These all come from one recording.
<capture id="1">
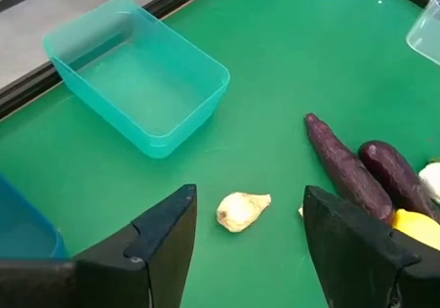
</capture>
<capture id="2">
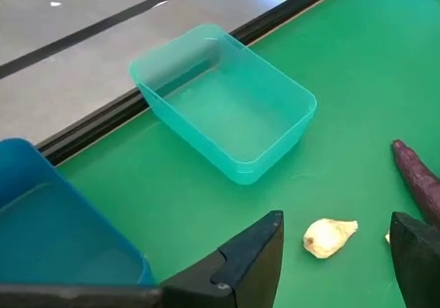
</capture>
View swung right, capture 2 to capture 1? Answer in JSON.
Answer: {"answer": "yes"}
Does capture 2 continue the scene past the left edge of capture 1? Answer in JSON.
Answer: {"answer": "yes"}
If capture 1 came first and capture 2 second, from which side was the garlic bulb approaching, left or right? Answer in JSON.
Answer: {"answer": "left"}
